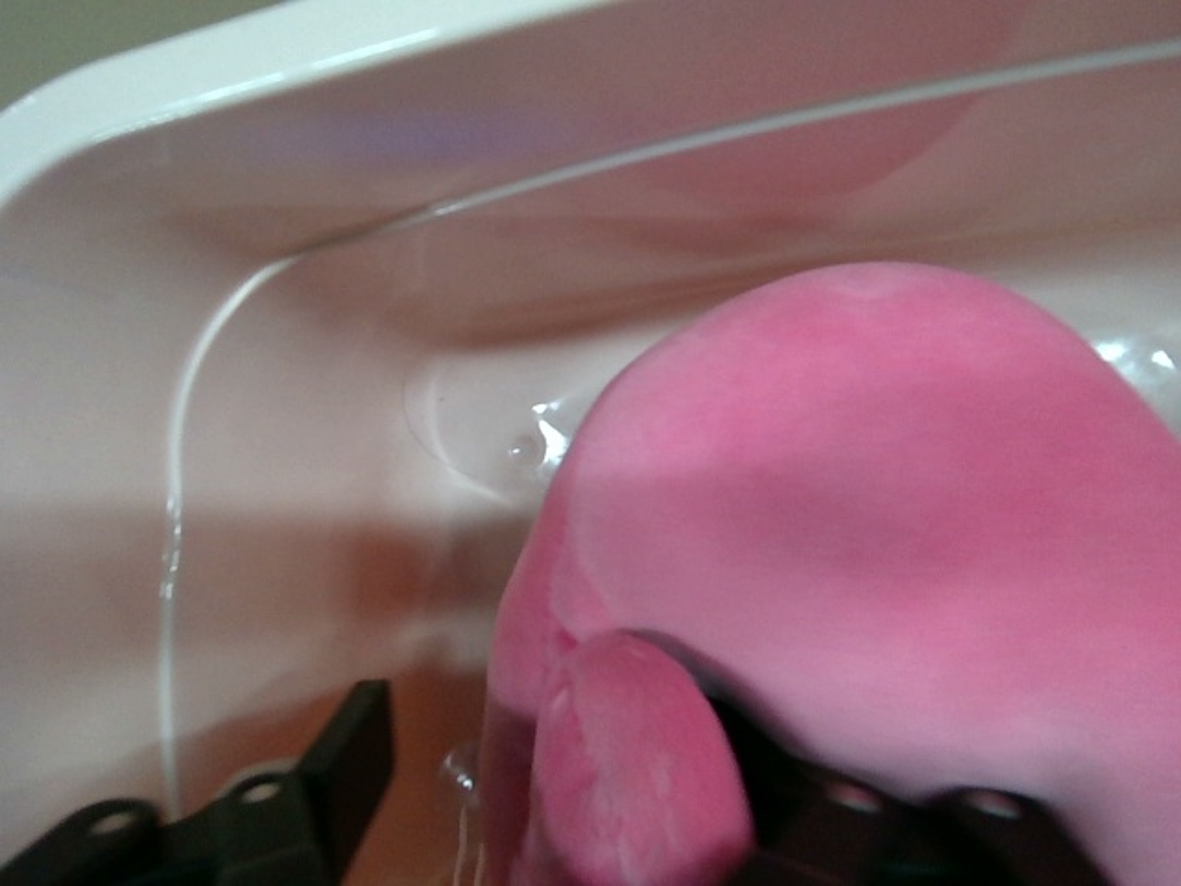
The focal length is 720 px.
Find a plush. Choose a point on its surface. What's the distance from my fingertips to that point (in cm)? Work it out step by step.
Where the fingertips would meet: pixel (547, 706), depth ≈ 16.4 cm
Plush: pixel (871, 506), depth ≈ 10.8 cm
Forward = object depth − fingertip depth = 10.8 − 16.4 = -5.6 cm
Right of the fingertips ≈ 5.3 cm
Down from the fingertips ≈ -5.1 cm
Distance = √(forward² + right² + down²) = √((-5.6)² + 5.3² + (-5.1)²) = 9.2 cm
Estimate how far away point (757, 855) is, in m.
0.087
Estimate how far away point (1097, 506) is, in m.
0.103
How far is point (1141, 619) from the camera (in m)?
0.099
